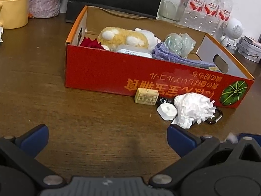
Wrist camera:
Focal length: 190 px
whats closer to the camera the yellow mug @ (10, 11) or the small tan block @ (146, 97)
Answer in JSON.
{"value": "small tan block"}
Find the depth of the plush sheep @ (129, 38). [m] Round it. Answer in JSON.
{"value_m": 0.33}
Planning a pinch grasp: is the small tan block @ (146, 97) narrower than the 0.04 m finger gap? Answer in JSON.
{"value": true}
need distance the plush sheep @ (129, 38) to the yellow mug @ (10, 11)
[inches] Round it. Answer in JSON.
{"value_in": 12}
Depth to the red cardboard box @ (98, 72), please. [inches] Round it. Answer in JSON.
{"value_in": 10}
